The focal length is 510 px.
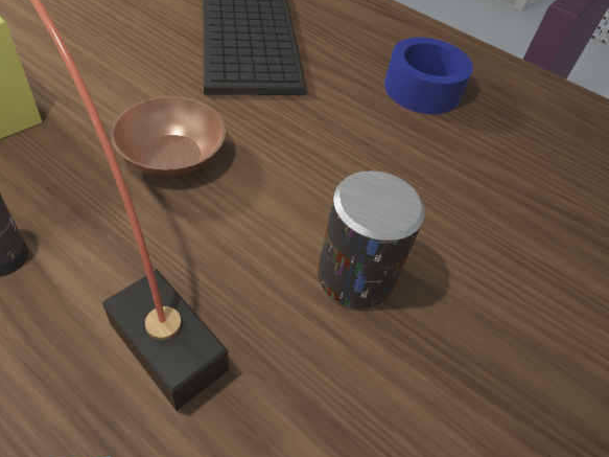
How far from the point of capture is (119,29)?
2.343 ft

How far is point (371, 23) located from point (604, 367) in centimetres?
58.7

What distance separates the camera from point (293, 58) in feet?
2.25

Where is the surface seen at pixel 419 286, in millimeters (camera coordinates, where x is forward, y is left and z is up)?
(491, -111, -55)

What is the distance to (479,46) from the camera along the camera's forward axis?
0.79m

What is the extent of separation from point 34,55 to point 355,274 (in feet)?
1.73

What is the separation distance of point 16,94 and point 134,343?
0.33 m

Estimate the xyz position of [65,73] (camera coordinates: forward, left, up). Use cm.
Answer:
(63.9, 30.4, 19.6)

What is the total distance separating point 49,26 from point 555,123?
2.029ft

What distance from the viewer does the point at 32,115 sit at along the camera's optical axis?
0.56m

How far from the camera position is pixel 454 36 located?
0.80 metres

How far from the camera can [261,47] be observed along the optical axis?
27.31 inches

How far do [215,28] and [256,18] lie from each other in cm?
6.8

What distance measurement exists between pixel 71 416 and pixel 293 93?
0.45m

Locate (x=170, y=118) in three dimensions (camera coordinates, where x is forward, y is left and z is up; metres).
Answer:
(0.581, 0.154, 0.126)

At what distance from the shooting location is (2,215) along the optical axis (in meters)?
0.41

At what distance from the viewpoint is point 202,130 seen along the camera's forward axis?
578 mm

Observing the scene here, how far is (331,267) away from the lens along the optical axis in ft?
1.44
